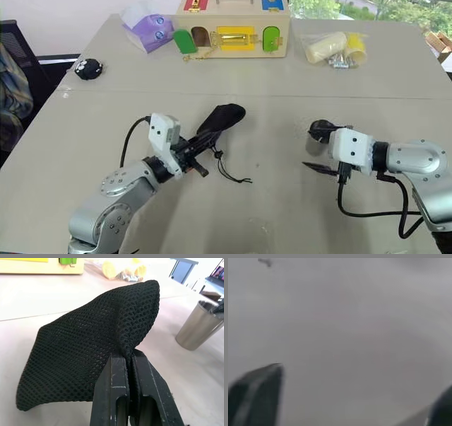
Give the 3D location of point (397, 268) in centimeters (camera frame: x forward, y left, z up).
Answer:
(24.3, -4.5, 5.7)

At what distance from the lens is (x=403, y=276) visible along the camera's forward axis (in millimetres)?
242

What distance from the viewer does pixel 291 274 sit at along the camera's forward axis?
0.658 ft

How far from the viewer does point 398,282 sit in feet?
0.777

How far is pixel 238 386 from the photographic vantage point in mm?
76

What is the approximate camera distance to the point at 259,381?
79 millimetres

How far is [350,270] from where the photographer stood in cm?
22.2

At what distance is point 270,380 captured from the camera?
3.40 inches

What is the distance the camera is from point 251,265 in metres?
0.191

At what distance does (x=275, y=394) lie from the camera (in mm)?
93
